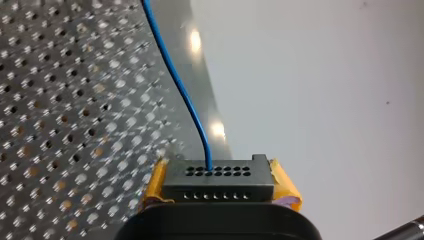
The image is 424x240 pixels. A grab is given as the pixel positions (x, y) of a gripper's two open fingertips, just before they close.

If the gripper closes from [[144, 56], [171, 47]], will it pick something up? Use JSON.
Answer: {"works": true}

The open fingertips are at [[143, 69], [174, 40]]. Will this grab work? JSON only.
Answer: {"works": true}

